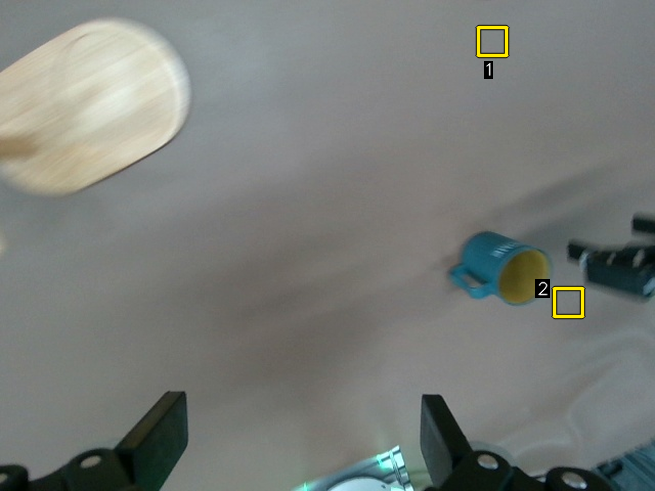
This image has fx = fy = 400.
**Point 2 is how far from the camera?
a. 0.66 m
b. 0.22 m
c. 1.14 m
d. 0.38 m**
a. 0.66 m

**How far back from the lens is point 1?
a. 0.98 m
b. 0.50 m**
b. 0.50 m

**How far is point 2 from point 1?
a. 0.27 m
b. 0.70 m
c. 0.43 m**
c. 0.43 m

